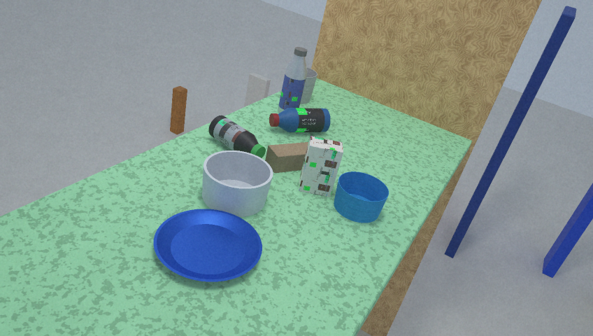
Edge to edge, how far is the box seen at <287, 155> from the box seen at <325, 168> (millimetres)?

32

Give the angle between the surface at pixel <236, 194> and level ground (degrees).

87

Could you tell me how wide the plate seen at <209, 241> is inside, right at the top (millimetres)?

152

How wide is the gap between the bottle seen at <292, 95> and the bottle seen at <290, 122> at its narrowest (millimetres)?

42

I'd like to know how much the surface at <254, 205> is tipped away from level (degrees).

85

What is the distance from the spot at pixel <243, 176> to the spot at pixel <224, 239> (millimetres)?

169

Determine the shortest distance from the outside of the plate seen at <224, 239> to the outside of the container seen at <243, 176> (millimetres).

7

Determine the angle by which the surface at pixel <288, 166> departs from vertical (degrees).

0

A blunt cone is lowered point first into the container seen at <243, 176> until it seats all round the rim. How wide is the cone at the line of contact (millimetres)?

110

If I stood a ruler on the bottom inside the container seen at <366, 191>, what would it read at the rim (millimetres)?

49

